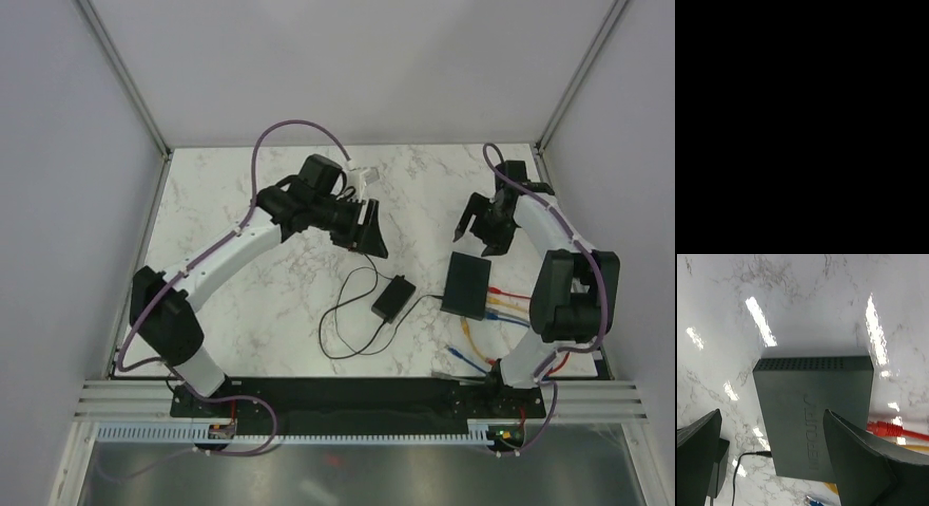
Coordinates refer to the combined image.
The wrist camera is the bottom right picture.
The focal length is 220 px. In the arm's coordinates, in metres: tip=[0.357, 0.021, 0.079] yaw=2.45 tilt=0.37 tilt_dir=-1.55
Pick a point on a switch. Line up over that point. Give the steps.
Switch: at (818, 412)
Going straight down, the gripper lands at: (784, 380)
Error right in the image ≈ 0.034 m
Error up in the image ≈ -0.032 m
Image right, in the arm's axes = (cos(yaw), sin(yaw)) = (cos(2.45), sin(2.45)) = (-0.770, 0.638)
Image up, in the arm's axes = (-sin(yaw), cos(yaw)) = (-0.638, -0.770)
Move = error right * image right + error up * image up = 0.034 * (-0.770, 0.638) + (-0.032) * (-0.638, -0.770) = (-0.006, 0.046) m
New position = tip + move = (0.357, 0.021) + (-0.006, 0.046) = (0.351, 0.067) m
Length of the move = sqrt((-0.006)^2 + 0.046^2) = 0.046 m
Lined up already (within 0.02 m)? 0.046 >= 0.02, so no
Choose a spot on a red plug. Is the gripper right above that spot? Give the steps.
Red plug: at (880, 428)
Going straight down, the gripper lands at: (784, 380)
Error right in the image ≈ 0.093 m
Error up in the image ≈ -0.046 m
Image right, in the arm's axes = (cos(yaw), sin(yaw)) = (cos(2.45), sin(2.45)) = (-0.770, 0.638)
Image up, in the arm's axes = (-sin(yaw), cos(yaw)) = (-0.638, -0.770)
Move = error right * image right + error up * image up = 0.093 * (-0.770, 0.638) + (-0.046) * (-0.638, -0.770) = (-0.042, 0.095) m
New position = tip + move = (0.357, 0.021) + (-0.042, 0.095) = (0.315, 0.116) m
Length of the move = sqrt((-0.042)^2 + 0.095^2) = 0.104 m
Lined up (within 0.02 m)? 0.104 >= 0.02, so no
